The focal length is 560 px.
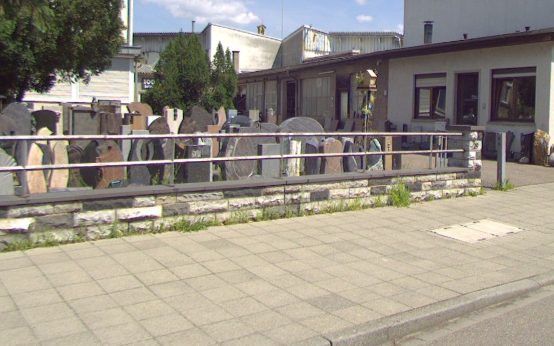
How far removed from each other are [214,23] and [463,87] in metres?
25.3

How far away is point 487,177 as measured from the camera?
11.4m

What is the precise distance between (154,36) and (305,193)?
4203 centimetres

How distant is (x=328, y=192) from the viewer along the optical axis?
755cm

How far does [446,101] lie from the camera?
58.1 ft

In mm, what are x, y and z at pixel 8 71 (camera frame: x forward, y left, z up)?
(16819, 7732, 2861)

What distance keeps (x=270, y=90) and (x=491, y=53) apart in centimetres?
1713

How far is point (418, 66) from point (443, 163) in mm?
9293

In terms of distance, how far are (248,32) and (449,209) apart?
37619 mm

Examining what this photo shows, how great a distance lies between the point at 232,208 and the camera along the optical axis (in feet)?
22.1

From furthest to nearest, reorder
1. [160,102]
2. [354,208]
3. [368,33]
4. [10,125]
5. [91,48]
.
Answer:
[368,33] > [160,102] > [91,48] > [10,125] > [354,208]

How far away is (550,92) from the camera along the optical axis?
14301 mm

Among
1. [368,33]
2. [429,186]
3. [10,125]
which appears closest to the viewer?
[429,186]

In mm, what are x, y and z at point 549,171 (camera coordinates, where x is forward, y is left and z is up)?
(12740, -6438, 17)

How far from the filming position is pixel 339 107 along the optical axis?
24.5 m

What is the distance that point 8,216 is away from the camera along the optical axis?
17.8 ft

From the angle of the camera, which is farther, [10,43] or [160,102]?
[160,102]

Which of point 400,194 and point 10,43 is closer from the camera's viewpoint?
point 400,194

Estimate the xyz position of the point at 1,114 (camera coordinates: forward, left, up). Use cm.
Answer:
(1237, 578, 121)

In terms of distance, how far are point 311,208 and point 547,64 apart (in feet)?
33.5

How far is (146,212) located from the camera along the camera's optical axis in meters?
6.13

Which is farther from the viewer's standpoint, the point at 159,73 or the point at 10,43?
the point at 159,73

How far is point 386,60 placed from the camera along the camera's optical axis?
20588mm
